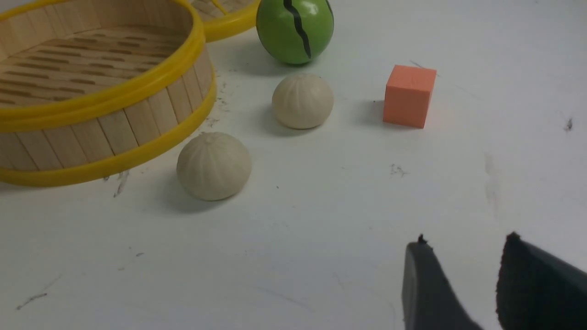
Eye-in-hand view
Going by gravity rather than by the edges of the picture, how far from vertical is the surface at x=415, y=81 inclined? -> About 88 degrees
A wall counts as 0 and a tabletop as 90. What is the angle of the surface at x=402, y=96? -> About 2 degrees
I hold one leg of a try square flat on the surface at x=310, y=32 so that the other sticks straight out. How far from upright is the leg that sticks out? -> About 88 degrees
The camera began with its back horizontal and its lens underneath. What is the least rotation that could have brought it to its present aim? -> About 46 degrees
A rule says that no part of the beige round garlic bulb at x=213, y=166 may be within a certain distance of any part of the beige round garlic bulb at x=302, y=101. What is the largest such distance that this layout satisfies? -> About 5.7cm
